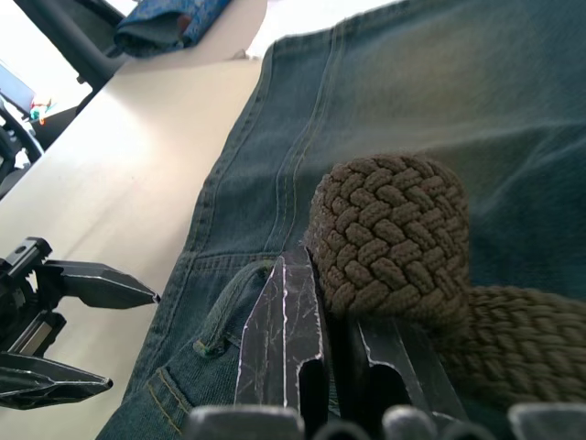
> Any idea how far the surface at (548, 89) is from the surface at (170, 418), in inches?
8.8
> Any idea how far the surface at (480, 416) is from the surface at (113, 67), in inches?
29.5
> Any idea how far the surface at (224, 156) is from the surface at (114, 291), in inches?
5.3
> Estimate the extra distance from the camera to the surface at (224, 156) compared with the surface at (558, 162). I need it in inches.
5.8
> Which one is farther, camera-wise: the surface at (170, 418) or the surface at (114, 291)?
surface at (114, 291)
